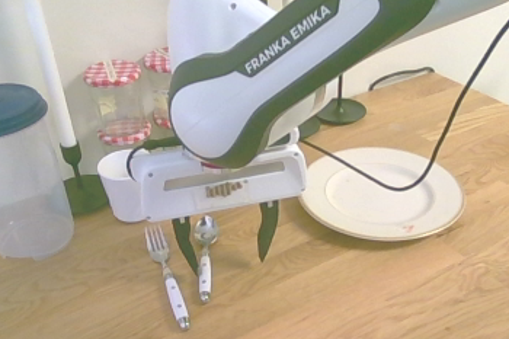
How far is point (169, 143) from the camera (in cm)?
63.0
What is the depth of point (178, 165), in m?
0.633
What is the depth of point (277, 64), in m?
0.418
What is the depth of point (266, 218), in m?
0.715
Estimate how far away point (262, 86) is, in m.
0.431
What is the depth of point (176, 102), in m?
0.473
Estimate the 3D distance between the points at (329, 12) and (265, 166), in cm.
29.9
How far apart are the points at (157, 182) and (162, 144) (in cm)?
4.2
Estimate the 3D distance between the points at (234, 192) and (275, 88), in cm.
25.9
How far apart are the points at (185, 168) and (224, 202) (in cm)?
6.7
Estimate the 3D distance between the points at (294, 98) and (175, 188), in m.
0.262
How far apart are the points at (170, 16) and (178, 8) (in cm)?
1.4
